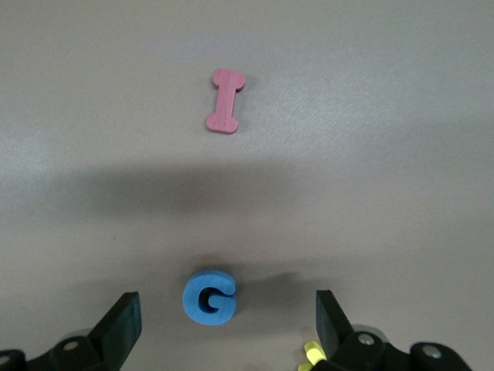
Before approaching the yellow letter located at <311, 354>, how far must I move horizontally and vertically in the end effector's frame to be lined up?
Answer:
The alignment correction needed for the yellow letter located at <311, 354> in the tool frame is 1.9 inches right and 1.6 inches down.
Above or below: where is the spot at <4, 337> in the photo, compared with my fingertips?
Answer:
In the photo, the spot at <4, 337> is below the fingertips.
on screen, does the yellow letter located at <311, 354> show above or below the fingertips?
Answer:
The yellow letter located at <311, 354> appears below the fingertips in the 2D image.
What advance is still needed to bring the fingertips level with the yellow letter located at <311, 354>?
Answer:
Estimated 0.2 inches.
